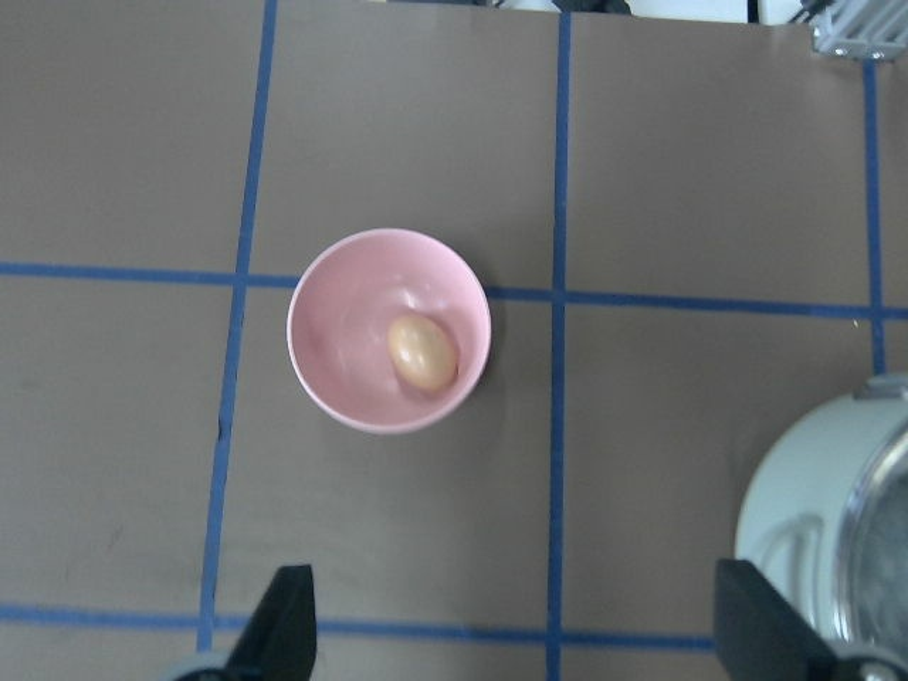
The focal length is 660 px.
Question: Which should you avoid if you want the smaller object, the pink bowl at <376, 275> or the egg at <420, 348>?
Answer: The pink bowl.

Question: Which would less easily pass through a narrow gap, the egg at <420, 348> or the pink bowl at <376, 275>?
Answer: The pink bowl.

